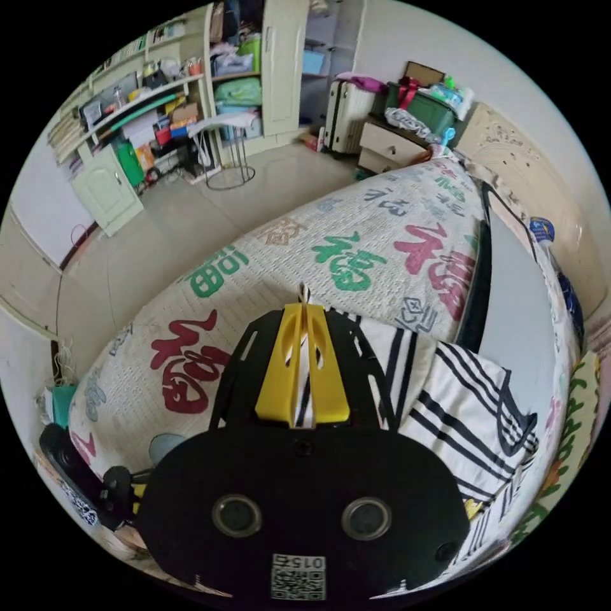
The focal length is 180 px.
the spot at pixel (394, 165) depth (from camera) ... 46.1 inches
the spot at pixel (414, 264) to the spot at pixel (394, 165) straight line ... 62.0 inches
depth at the spot at pixel (414, 264) ... 13.2 inches
viewer distance to the spot at pixel (224, 217) ... 50.9 inches
the spot at pixel (379, 265) distance from lens ... 12.8 inches
the spot at pixel (224, 270) vs the spot at pixel (401, 354) farther ... The spot at pixel (224, 270)
lens-to-spot at pixel (162, 370) distance ... 8.6 inches
